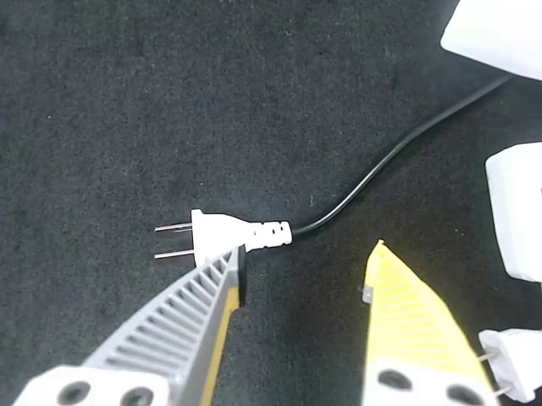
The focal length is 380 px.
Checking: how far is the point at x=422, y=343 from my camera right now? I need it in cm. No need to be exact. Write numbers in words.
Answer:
Nine centimetres.
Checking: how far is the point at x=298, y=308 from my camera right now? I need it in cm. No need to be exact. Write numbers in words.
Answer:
Fifteen centimetres.
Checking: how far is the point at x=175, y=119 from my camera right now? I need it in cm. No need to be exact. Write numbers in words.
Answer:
Seventeen centimetres.
